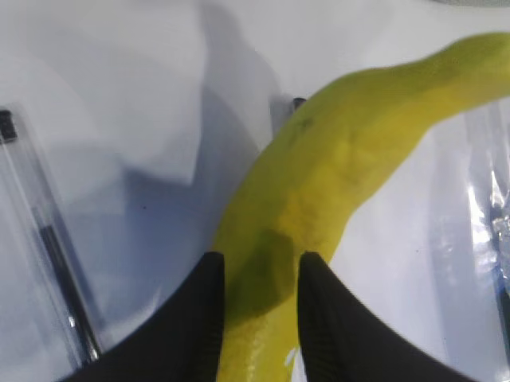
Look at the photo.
**Give the two-axis move, ignoring depth, that centers the gripper on the yellow banana near (x=335, y=175). Report lengths in cm. Leave out the unit. Use signs: + is left and down.**
-2.1, -3.3

**remaining end effector advance to the yellow banana near (x=335, y=175) in cm? Leave out the unit.**
0.6

